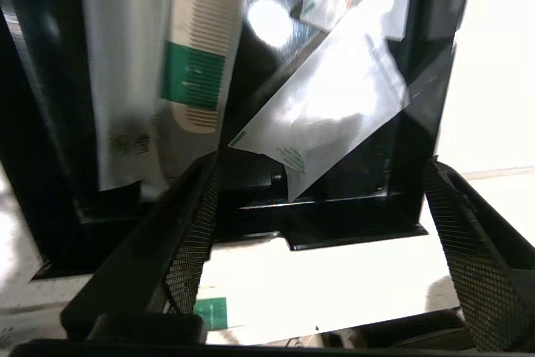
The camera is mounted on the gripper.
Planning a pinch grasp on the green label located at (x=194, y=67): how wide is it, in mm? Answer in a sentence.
The physical width of the green label located at (x=194, y=67) comes out to 29 mm.
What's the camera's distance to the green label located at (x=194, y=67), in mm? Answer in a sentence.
Looking through the camera, the green label located at (x=194, y=67) is about 165 mm away.
